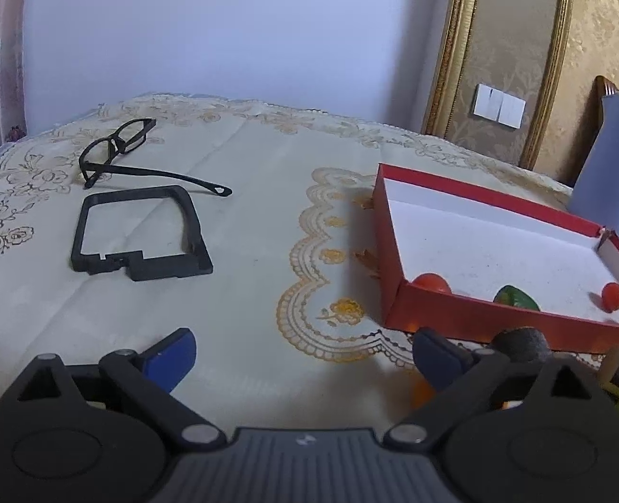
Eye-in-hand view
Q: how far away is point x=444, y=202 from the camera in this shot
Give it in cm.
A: 33.5 cm.
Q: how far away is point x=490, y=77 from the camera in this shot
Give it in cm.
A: 78.3 cm.
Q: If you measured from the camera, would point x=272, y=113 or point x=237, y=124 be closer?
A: Point x=237, y=124.
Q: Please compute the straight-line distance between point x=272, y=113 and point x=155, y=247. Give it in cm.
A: 44.3 cm.
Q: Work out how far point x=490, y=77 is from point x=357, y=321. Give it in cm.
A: 90.3 cm.
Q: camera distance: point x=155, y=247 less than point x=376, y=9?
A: Yes.
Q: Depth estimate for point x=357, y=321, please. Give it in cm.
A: 19.5 cm.
